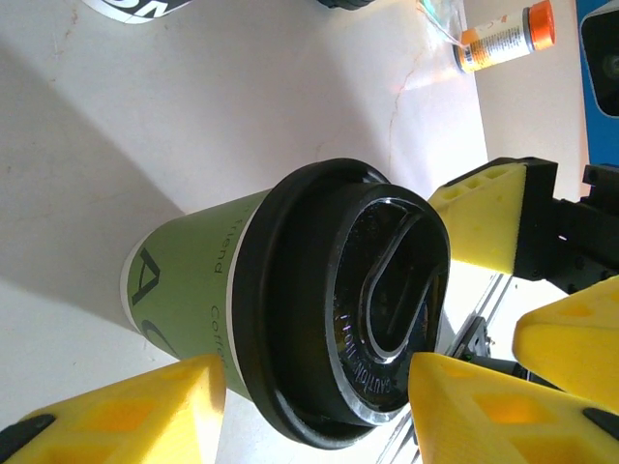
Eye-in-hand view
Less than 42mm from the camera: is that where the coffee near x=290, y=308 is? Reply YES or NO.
NO

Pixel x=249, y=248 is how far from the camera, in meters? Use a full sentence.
The estimated depth of pixel x=249, y=248 from the camera is 0.097m.

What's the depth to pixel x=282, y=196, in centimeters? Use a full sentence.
Seen from the camera, pixel x=282, y=196 lies at a depth of 10.0cm.

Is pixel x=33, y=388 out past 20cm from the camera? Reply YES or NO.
NO

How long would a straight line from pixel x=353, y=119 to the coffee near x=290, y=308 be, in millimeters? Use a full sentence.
The distance from pixel x=353, y=119 to the coffee near x=290, y=308 is 254mm.

